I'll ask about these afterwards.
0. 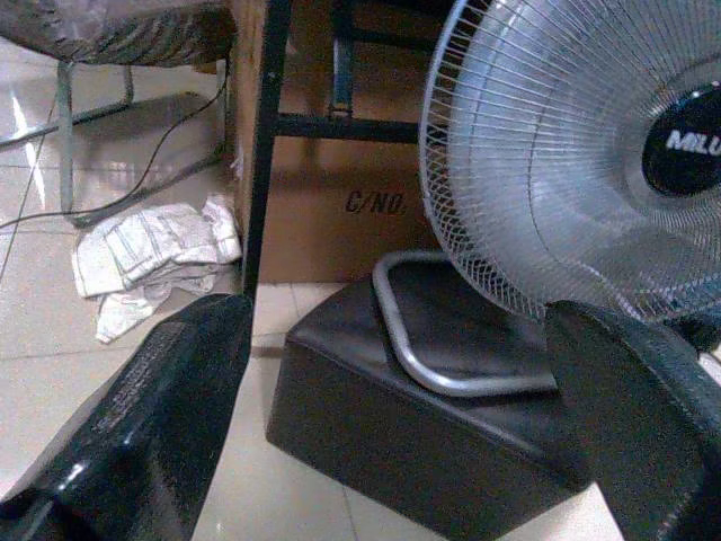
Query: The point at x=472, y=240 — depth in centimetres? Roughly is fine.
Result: roughly 46 cm
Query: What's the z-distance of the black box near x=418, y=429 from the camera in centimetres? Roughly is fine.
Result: roughly 56 cm
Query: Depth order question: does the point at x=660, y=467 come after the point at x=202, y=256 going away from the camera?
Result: no
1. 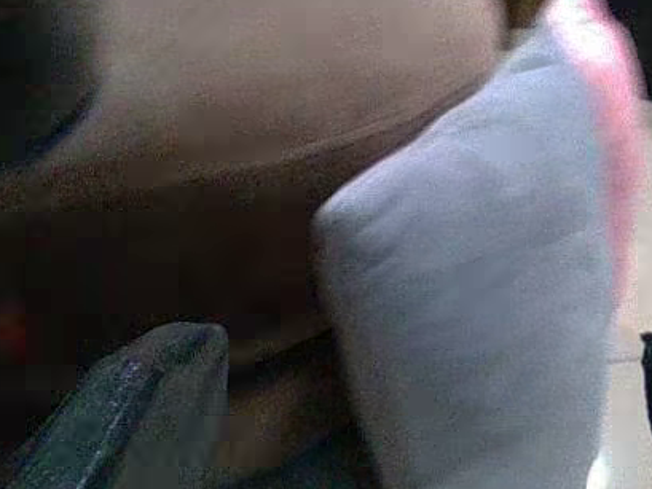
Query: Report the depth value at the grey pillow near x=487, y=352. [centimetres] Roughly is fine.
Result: roughly 34 cm
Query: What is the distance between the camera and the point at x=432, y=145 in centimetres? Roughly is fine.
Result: roughly 34 cm
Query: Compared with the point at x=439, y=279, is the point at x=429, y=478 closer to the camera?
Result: no
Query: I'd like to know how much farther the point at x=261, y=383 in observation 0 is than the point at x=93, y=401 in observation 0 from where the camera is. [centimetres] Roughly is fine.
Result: roughly 77 cm
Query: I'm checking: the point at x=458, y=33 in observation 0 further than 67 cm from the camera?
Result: no
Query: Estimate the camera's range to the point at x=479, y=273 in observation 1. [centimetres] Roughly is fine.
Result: roughly 32 cm
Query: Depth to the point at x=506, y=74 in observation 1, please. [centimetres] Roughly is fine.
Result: roughly 43 cm
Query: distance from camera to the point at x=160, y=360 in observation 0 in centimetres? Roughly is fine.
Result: roughly 7 cm
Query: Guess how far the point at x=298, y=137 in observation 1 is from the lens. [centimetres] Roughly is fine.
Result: roughly 40 cm
